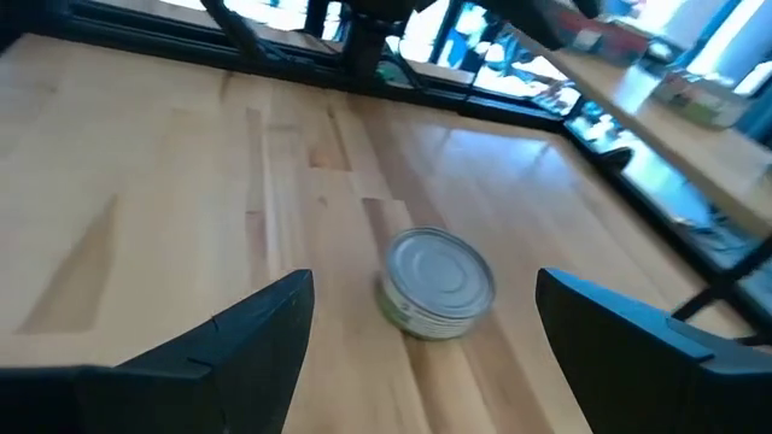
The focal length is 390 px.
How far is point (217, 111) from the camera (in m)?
0.410
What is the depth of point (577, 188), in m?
0.540
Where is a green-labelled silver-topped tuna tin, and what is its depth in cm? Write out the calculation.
Location: (436, 291)
Edge pixels: (385, 262), (488, 310)
Size in the image = √((488 - 385)² + (310 - 262)²) = 114 px
Actual size ≈ 7.9 cm
Distance from the camera = focal length · actual size / size in the image = 390 · 7.9 / 114 = 27.0 cm
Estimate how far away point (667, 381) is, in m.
0.063
